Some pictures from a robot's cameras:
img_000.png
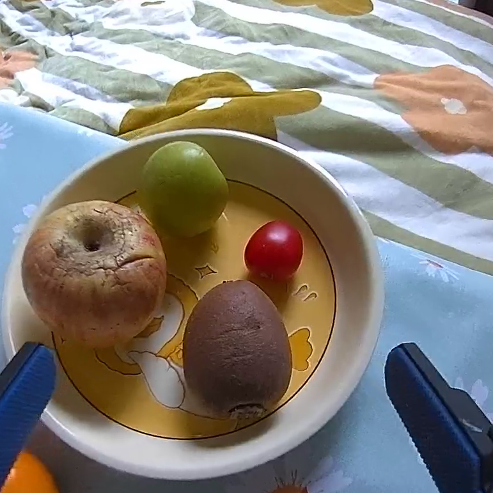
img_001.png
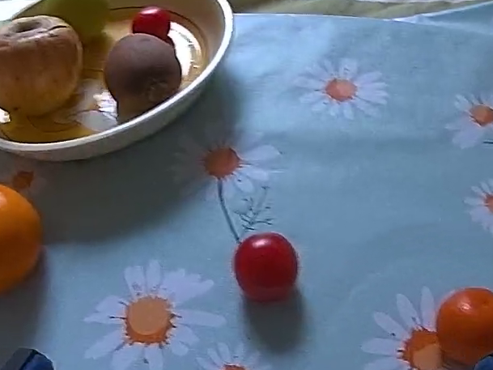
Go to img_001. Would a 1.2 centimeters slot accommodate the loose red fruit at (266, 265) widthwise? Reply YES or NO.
NO
